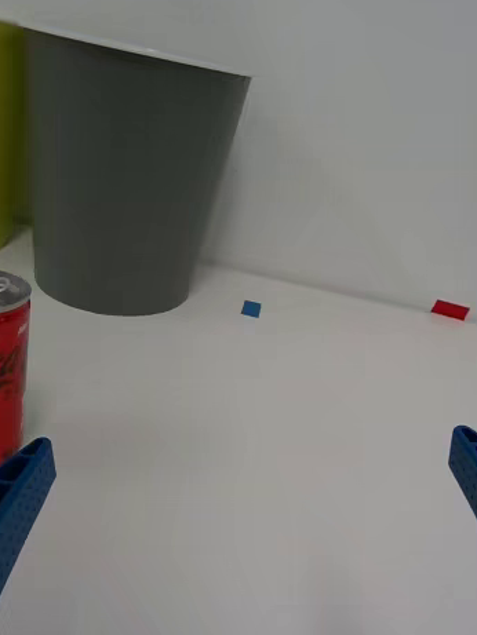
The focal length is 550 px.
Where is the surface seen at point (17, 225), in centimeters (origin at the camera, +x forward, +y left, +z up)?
(66.2, 27.0, 11.3)

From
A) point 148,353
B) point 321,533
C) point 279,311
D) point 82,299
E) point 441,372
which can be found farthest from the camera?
point 279,311

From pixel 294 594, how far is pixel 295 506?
0.06 m

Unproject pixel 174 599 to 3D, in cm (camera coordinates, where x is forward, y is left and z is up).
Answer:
(25.8, 3.0, -13.2)

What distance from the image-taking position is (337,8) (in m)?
0.54

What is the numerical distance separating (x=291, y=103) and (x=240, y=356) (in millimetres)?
297

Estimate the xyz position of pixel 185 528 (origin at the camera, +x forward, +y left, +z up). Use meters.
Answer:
(0.298, 0.029, -0.114)

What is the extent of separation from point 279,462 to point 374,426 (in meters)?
0.10

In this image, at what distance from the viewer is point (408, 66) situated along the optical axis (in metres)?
0.56

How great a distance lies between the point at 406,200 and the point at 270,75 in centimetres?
21.1

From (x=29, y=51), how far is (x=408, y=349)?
1.477 ft

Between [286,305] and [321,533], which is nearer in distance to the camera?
[321,533]

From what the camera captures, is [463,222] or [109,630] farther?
[463,222]

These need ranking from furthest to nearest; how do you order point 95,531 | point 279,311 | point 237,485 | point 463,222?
point 463,222, point 279,311, point 237,485, point 95,531

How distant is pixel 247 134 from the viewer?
0.61 metres

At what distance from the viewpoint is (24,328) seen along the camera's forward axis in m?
0.28

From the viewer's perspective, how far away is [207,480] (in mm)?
334

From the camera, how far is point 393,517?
0.34m

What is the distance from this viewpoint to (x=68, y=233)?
1.540ft

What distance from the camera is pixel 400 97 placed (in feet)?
1.89

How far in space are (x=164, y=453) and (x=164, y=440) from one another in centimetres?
1.3

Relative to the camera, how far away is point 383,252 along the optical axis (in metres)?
0.66

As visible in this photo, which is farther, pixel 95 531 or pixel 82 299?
pixel 82 299
